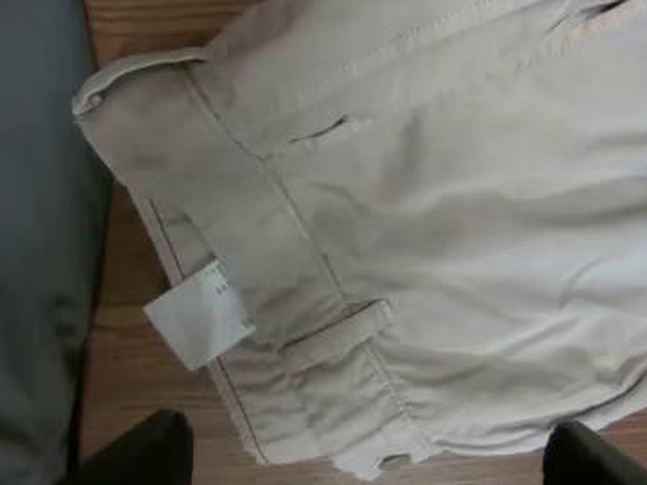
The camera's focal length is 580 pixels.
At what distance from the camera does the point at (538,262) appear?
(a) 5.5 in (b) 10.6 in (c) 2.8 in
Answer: (b) 10.6 in
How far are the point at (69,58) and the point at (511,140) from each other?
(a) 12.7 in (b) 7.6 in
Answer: (b) 7.6 in
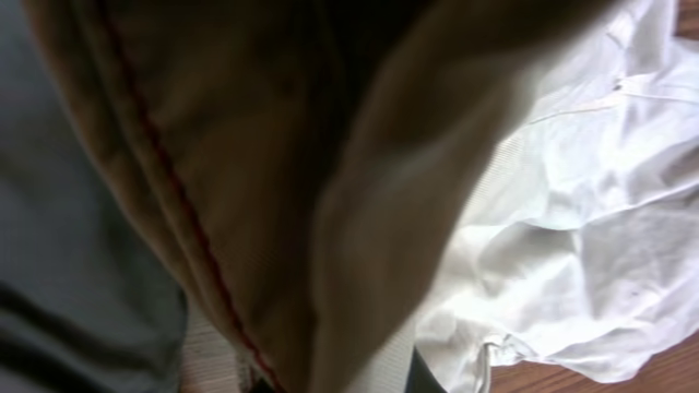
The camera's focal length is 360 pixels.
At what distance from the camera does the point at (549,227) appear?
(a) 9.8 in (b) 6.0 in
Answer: (a) 9.8 in
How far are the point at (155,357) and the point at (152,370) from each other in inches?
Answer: 0.3 in
